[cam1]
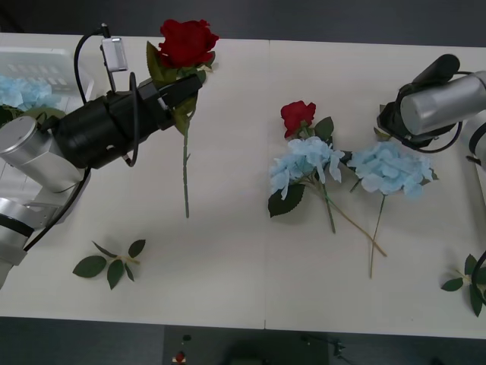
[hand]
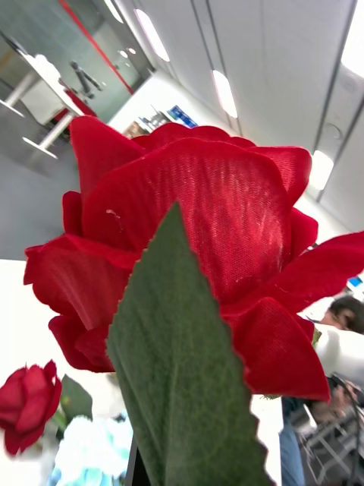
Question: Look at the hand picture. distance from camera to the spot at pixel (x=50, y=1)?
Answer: 5.40 meters.

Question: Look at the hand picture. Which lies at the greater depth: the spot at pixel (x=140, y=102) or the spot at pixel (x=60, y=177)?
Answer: The spot at pixel (x=140, y=102).

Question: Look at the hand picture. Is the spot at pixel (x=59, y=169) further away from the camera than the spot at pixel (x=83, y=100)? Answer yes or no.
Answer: No.

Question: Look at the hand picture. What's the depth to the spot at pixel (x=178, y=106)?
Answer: 6.26 meters.

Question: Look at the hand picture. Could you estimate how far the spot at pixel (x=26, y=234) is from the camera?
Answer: 2.32 meters.

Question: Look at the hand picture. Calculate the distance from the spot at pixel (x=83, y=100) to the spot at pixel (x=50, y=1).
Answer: 1.75 meters.

